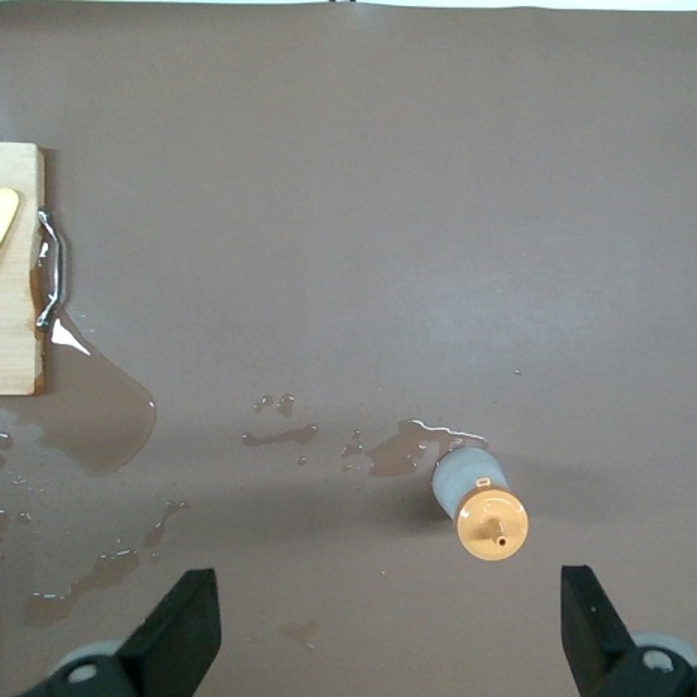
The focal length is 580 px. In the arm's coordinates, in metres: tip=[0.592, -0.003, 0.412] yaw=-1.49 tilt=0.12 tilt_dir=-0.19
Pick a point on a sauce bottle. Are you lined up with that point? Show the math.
Sauce bottle: at (482, 506)
Going straight down, the gripper lands at: (402, 424)
Gap right in the picture ≈ 0.059 m
Gap up in the picture ≈ -0.046 m
Picture right, in the arm's axes = (cos(yaw), sin(yaw)) = (cos(-1.49), sin(-1.49)) = (0.081, -0.997)
Picture up, in the arm's axes = (-sin(yaw), cos(yaw)) = (0.997, 0.081)
Move = gap right · picture right + gap up · picture up = 0.059 · (0.081, -0.997) + (-0.046) · (0.997, 0.081) = (-0.041, -0.063) m
Target = tip + move = (0.592, -0.003) + (-0.041, -0.063) = (0.551, -0.066) m
Distance to move = √((-0.041)² + (-0.063)²) = 0.075 m
Lined up (within 0.02 m)? 0.075 ≥ 0.02, so no
